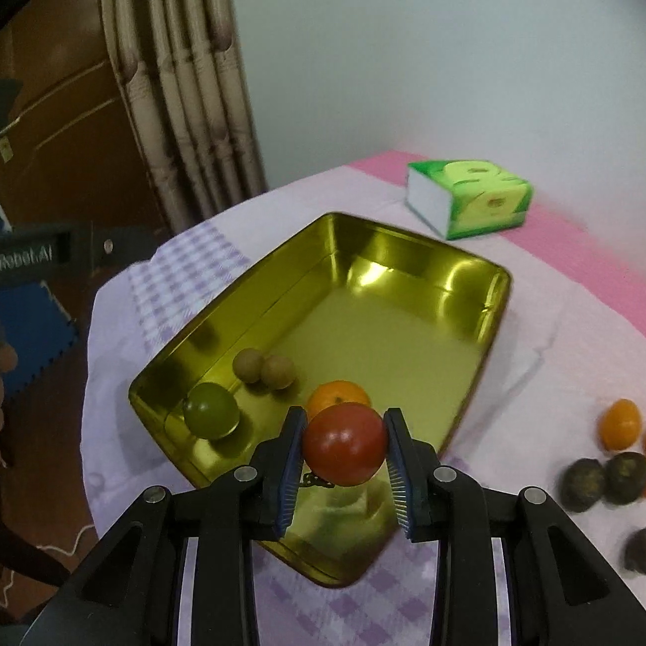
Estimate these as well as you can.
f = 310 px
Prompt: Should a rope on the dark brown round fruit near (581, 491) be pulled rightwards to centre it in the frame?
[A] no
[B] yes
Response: [A]

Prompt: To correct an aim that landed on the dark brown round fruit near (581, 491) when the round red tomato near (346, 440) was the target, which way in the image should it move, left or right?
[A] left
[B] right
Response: [A]

